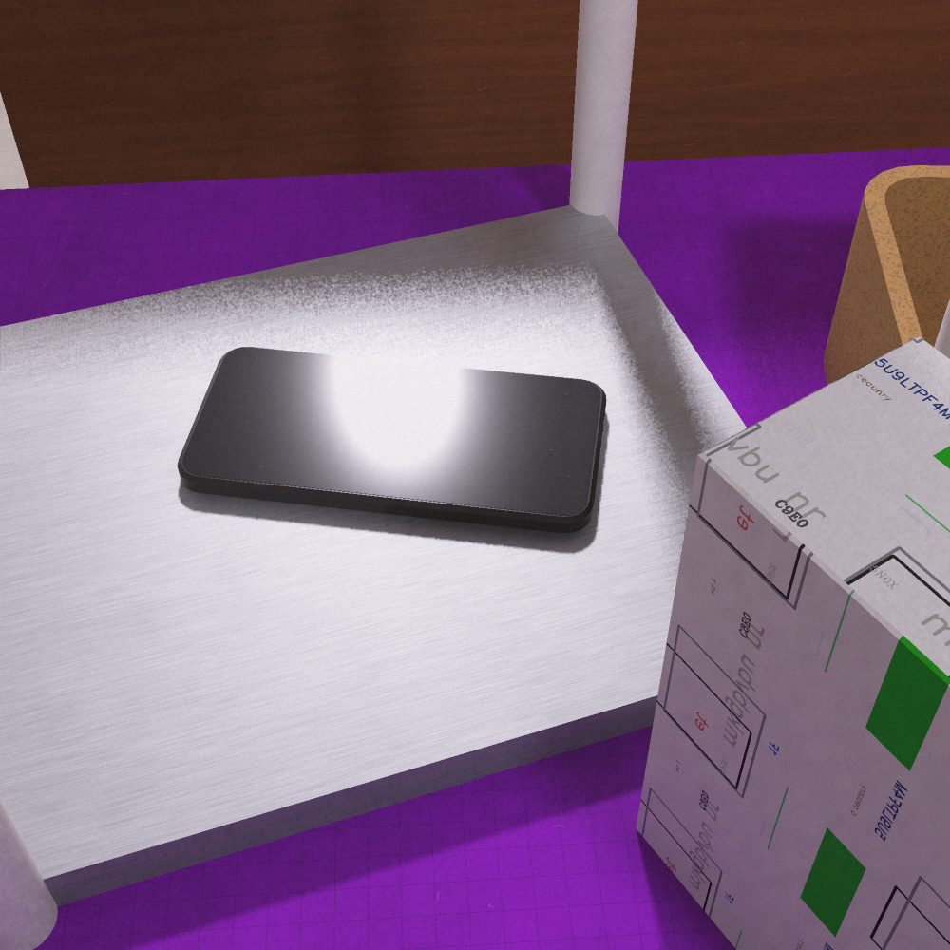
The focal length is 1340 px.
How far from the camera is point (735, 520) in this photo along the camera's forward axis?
10.63 inches

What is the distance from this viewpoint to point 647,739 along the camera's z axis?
40.8 cm

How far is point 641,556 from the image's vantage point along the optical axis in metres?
0.435

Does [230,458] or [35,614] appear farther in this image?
[230,458]

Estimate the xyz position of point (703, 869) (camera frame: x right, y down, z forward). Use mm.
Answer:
(61, 105, 359)

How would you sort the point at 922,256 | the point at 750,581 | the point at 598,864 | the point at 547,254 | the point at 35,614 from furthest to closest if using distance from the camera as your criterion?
1. the point at 547,254
2. the point at 922,256
3. the point at 35,614
4. the point at 598,864
5. the point at 750,581

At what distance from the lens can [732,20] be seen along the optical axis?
2.520 feet

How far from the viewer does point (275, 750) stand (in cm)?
38.8

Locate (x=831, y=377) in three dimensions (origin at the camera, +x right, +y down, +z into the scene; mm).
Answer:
(134, -37, 505)

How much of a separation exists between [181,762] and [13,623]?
0.254 feet

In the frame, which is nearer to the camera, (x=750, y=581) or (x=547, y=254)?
(x=750, y=581)

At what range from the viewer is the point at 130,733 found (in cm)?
39.2

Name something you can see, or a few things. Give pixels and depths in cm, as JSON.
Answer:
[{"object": "phone", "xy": [399, 439], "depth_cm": 46.0}]

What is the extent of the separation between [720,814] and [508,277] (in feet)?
0.850

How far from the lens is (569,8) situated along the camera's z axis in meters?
0.756

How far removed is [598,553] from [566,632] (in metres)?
0.033

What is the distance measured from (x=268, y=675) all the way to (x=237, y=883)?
0.061 m

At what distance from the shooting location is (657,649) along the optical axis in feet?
1.347
